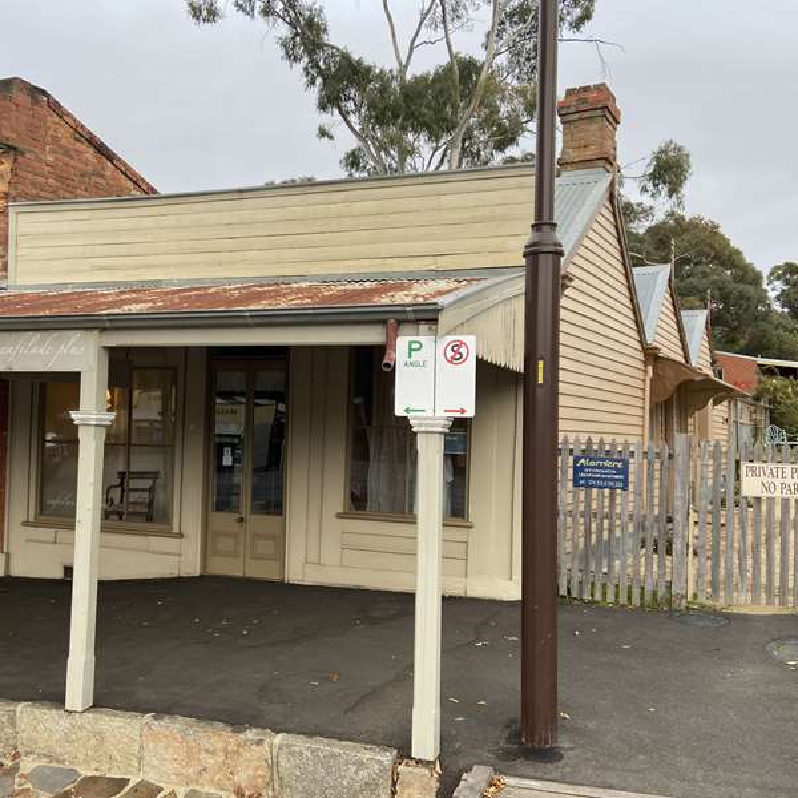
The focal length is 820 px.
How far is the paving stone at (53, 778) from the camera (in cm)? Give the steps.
Opposite edges: (25, 774), (74, 783)
Actual size: about 29.7 cm
Size in the image = sqrt((74 - 25)^2 + (783 - 774)^2) = 50 px
Depth = focal length * actual size / size in the image = 820 * 29.7 / 50 = 487.1 cm
